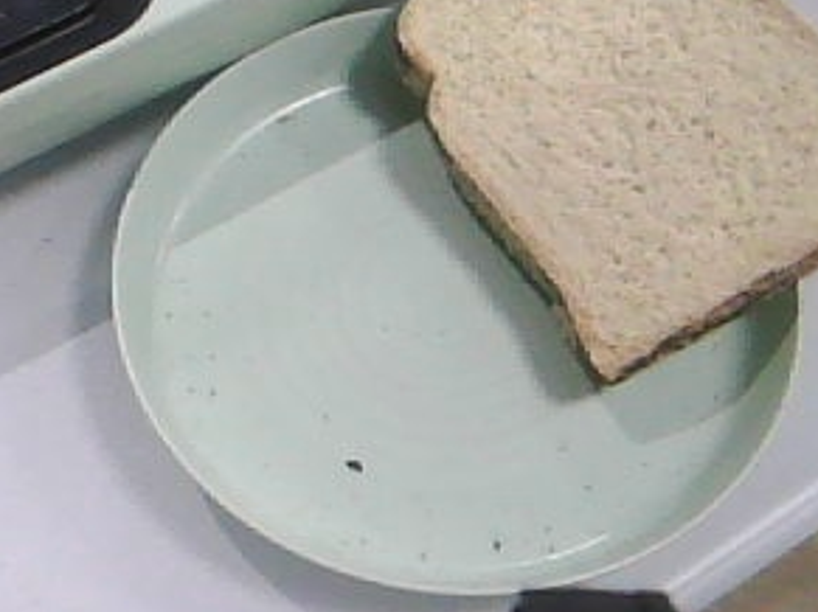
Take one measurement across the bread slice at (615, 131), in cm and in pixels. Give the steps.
Real size ≈ 10.8 cm
Edges: (488, 224), (785, 7)
Apparent size = sqrt((785 - 488)^2 + (224 - 7)^2) = 368 px
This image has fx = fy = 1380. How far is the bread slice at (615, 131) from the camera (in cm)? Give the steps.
Depth = focal length * real size / apparent size = 1380 * 10.8 / 368 = 40.5 cm
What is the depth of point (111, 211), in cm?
41.4
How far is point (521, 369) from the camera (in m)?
0.384
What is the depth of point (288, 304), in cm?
39.3
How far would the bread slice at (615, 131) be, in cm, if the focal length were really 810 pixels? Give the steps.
Depth = focal length * real size / apparent size = 810 * 10.8 / 368 = 23.8 cm
